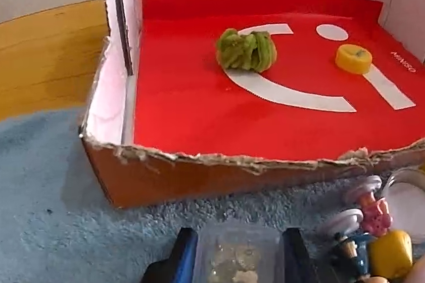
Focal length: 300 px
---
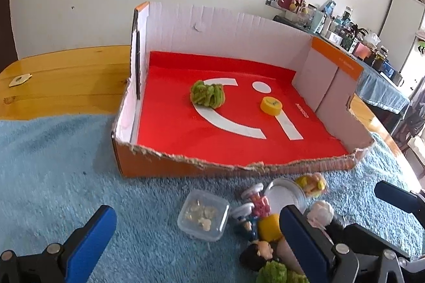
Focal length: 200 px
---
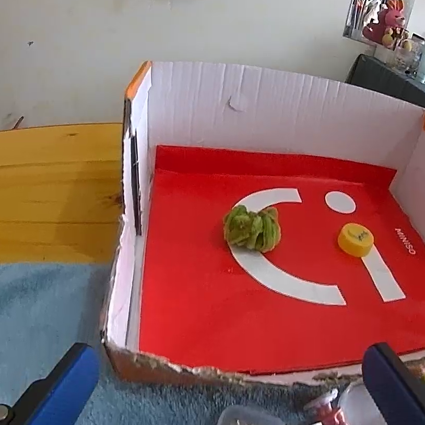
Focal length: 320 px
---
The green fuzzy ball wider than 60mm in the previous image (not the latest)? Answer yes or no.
No
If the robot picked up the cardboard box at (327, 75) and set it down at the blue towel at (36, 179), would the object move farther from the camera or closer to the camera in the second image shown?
closer
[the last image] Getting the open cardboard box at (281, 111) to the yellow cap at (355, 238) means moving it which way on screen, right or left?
right
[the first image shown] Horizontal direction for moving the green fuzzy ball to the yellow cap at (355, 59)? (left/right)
right
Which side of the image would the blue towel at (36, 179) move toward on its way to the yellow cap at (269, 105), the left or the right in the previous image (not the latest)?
right
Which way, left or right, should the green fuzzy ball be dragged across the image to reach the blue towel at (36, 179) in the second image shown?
left
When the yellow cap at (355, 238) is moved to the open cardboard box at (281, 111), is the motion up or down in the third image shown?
up
